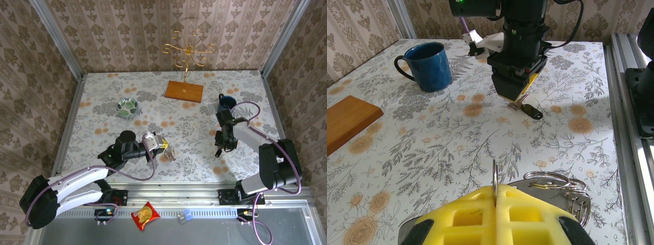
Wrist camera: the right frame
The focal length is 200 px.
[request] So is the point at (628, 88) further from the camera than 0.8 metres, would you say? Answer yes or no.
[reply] no
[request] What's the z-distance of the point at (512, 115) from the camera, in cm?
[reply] Estimated at 38.1 centimetres.
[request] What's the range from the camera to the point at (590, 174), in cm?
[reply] 27.5 centimetres from the camera.
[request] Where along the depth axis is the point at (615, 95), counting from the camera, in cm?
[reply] I'd estimate 39.2 centimetres.
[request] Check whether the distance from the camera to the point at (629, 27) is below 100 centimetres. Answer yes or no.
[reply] yes
